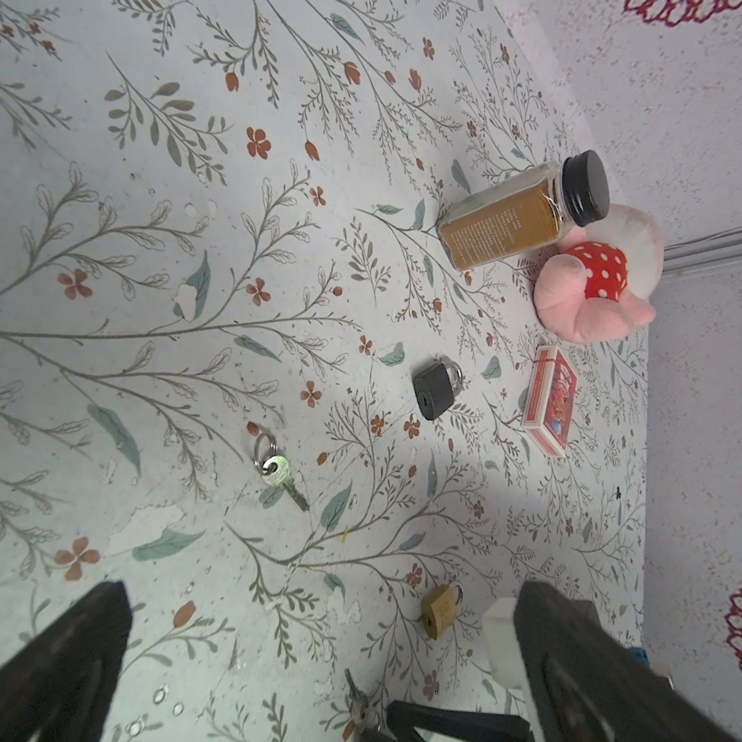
### How far and in which direction is the key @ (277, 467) from the gripper's fingertips? Give it as x, y, z in cm using camera axes x forward, y right, z down.
(12.9, -2.4, 0.0)

### What are the coordinates, in cm, of the spice jar in a camera-centered frame with axes x forward, y right, z down?
(28.4, 13.6, -9.8)

